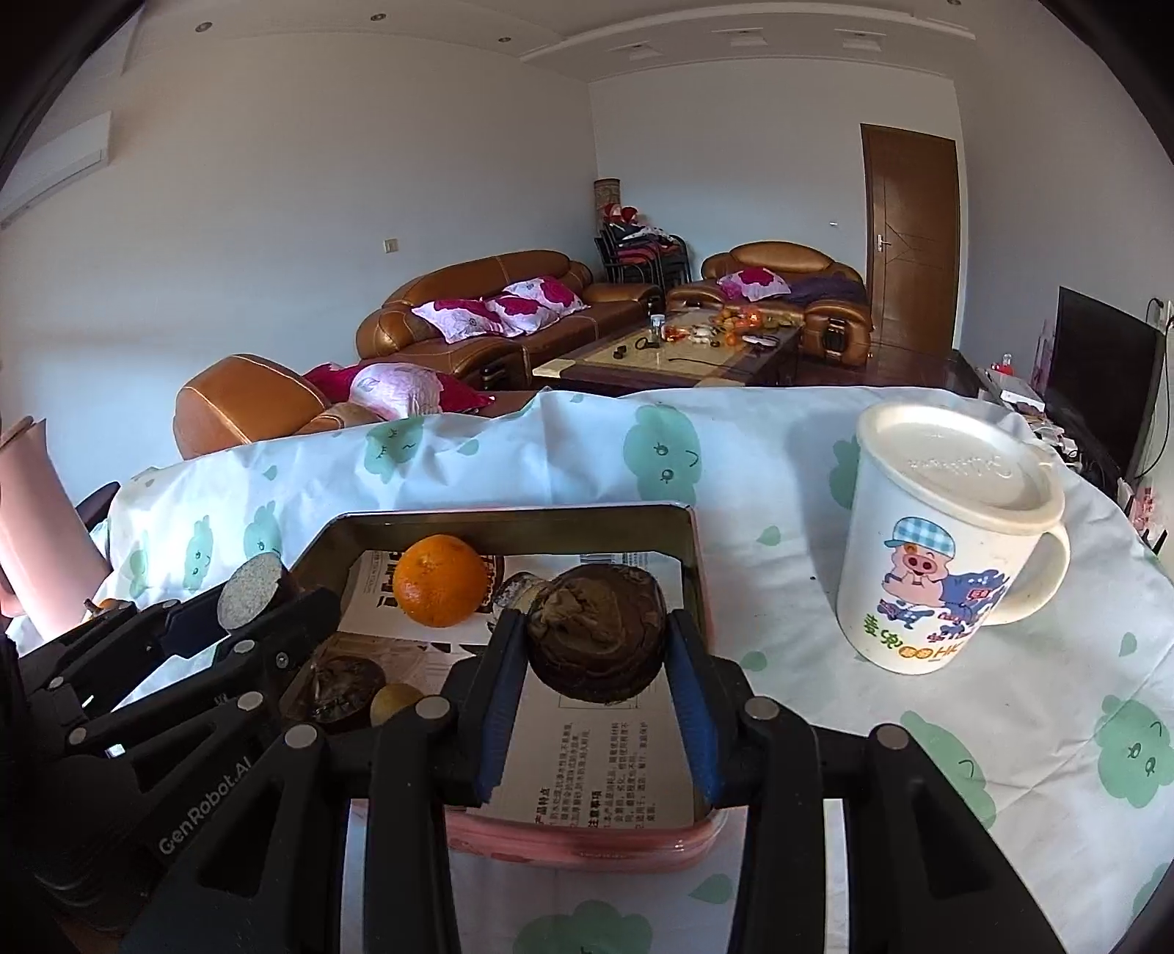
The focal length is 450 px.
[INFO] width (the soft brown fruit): 3.5 centimeters
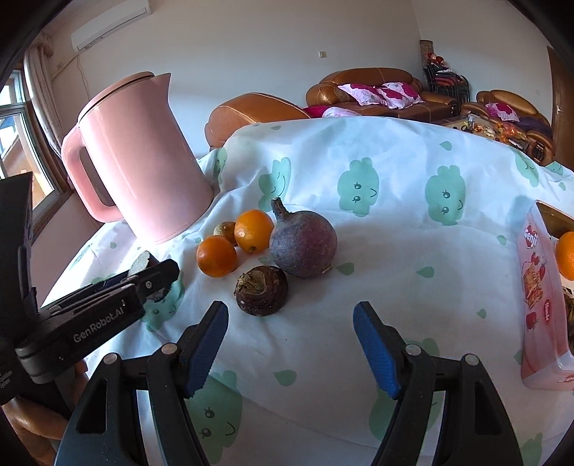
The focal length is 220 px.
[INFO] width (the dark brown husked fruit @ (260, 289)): 3.8 centimeters
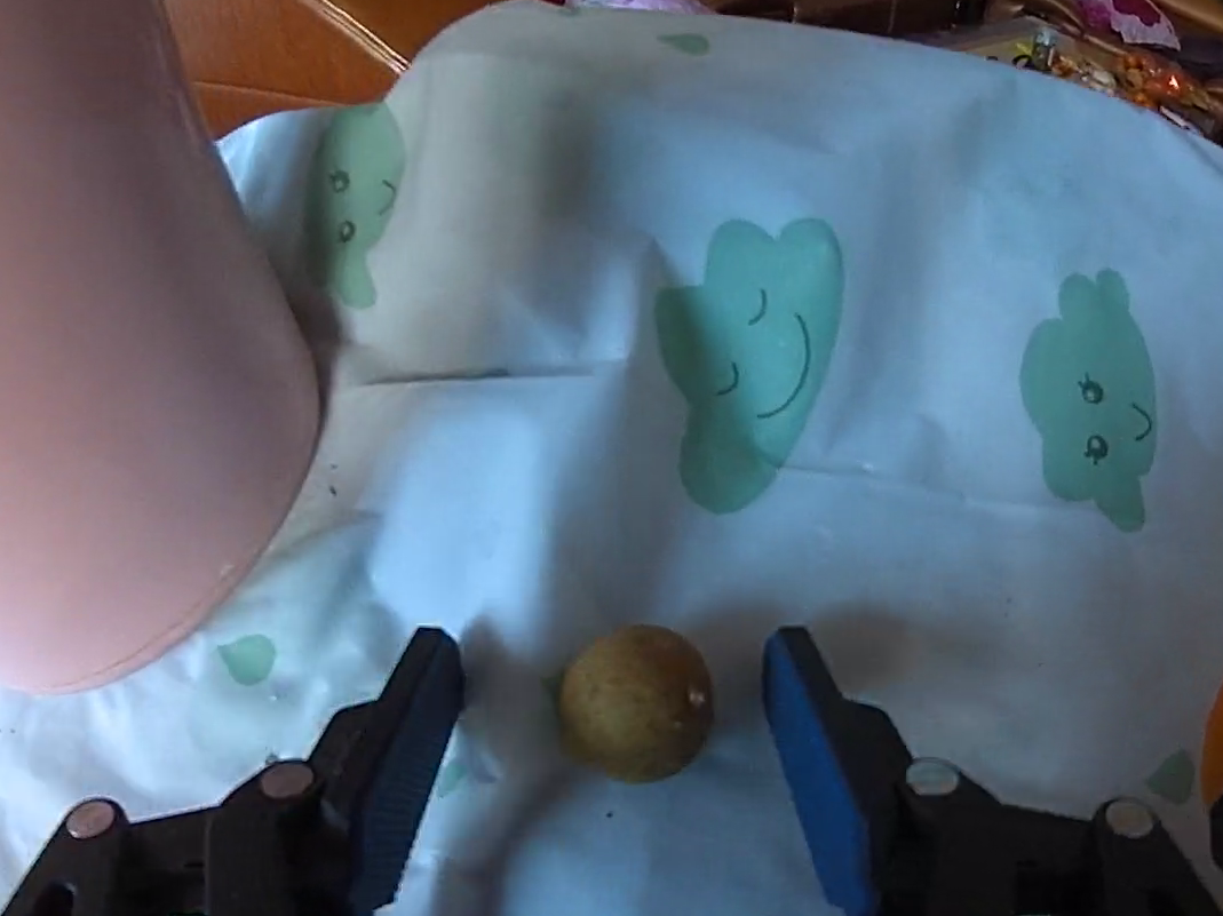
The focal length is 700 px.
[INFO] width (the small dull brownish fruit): 2.5 centimeters
